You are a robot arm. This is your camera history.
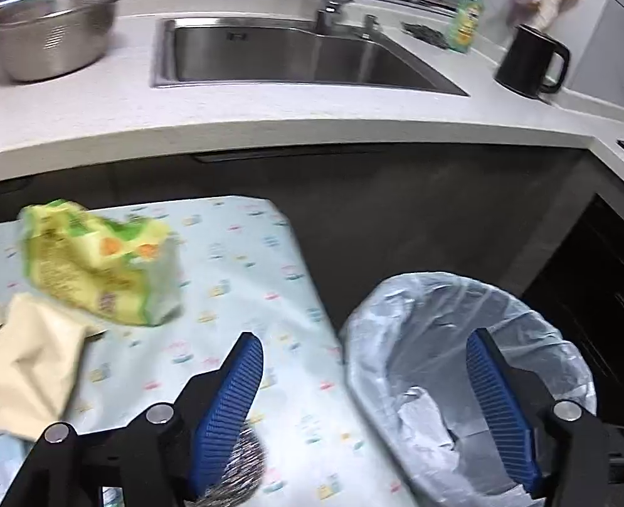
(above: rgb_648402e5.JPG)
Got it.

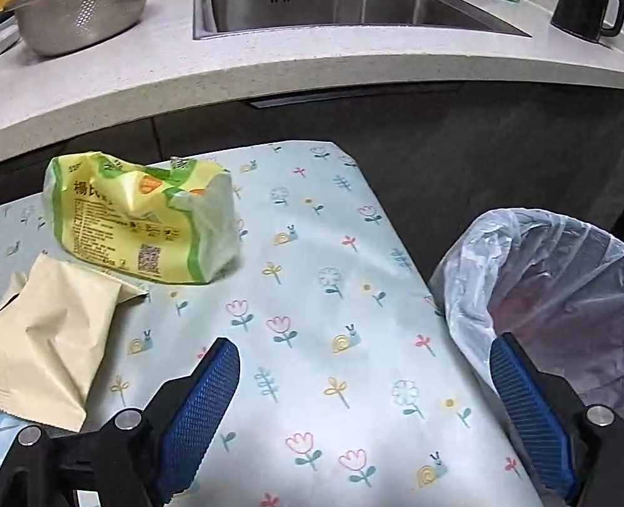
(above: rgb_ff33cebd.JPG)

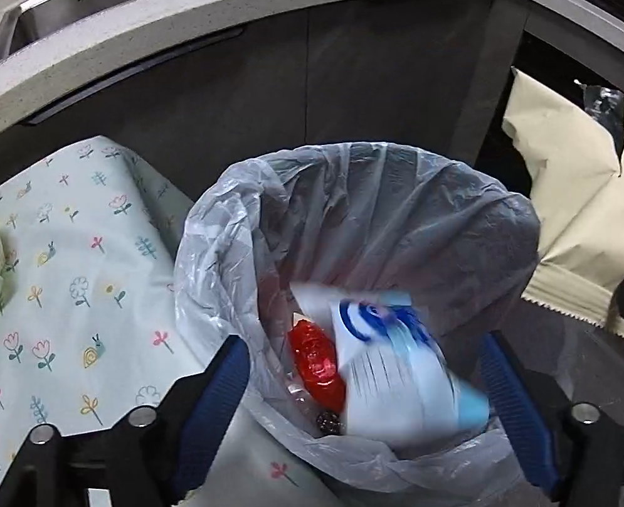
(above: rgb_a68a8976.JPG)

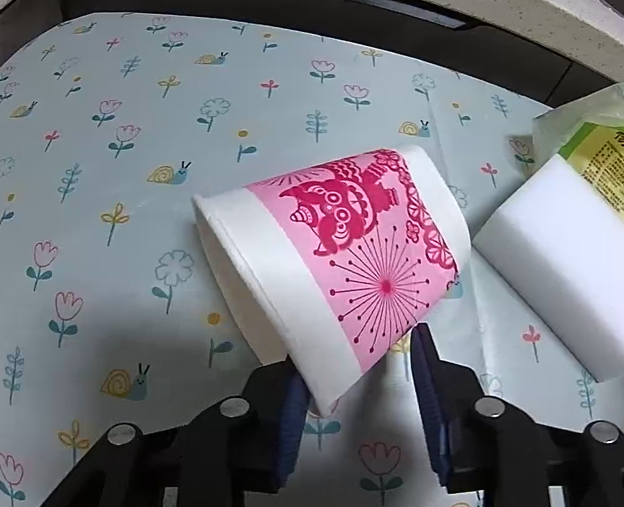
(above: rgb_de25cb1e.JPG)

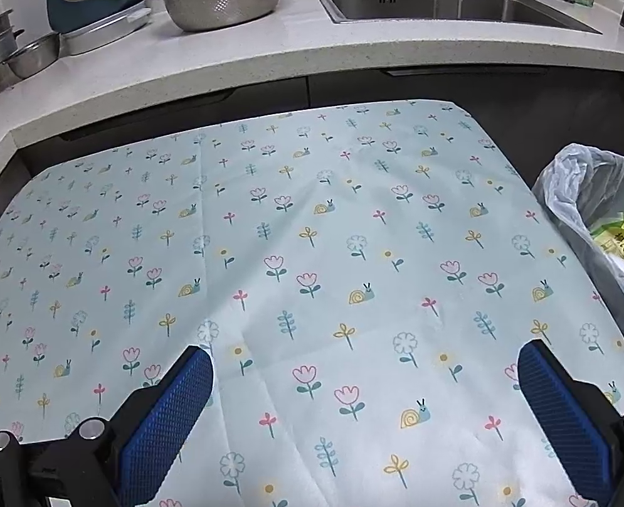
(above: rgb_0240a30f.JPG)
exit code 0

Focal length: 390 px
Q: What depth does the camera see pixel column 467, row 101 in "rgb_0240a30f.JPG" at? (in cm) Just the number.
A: 55.1
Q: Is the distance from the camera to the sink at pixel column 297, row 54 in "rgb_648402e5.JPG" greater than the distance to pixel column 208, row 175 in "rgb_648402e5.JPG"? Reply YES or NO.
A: YES
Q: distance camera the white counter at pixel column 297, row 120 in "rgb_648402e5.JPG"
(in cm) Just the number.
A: 46.4
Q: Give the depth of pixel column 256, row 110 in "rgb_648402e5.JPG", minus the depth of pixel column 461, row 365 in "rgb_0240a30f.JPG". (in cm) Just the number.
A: 23.4
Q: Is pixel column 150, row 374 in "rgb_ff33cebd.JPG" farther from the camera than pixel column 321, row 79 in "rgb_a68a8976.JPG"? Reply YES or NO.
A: NO
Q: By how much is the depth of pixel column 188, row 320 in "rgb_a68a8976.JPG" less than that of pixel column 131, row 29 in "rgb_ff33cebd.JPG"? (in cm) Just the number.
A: 28.8
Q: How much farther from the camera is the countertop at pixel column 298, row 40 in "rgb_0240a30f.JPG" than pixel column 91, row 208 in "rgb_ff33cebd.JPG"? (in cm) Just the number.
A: 22.5
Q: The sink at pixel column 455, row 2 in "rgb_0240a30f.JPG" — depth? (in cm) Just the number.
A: 80.0
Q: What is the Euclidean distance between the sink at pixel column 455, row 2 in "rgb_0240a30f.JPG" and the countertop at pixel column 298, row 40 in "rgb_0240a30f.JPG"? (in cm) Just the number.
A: 60.2
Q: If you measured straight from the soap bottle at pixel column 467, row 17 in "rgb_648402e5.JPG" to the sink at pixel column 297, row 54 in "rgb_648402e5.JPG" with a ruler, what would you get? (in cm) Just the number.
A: 49.2
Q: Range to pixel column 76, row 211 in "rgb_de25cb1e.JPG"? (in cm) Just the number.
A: 16.1
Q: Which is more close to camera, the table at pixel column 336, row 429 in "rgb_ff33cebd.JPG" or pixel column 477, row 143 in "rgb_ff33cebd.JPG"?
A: table at pixel column 336, row 429 in "rgb_ff33cebd.JPG"
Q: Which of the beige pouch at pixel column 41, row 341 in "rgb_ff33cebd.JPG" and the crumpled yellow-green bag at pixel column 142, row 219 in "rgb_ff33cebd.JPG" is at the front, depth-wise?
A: beige pouch
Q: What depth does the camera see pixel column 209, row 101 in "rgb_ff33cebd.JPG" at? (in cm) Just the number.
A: 38.4
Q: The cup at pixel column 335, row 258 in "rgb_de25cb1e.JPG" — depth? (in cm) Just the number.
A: 10.6
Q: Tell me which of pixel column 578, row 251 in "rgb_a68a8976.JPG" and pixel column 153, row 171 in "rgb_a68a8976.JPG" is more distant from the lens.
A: pixel column 153, row 171 in "rgb_a68a8976.JPG"
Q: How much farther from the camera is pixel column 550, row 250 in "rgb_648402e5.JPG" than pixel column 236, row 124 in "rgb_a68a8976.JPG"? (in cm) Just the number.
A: 41.4
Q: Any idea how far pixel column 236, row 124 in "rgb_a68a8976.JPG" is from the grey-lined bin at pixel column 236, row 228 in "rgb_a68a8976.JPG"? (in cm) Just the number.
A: 34.8
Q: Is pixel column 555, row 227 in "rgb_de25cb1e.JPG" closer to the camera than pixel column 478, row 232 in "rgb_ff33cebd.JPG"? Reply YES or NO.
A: YES
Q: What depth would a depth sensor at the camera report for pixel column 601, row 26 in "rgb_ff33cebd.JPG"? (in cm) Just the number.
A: 58.0
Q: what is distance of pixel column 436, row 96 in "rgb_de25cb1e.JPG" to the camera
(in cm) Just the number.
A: 22.5
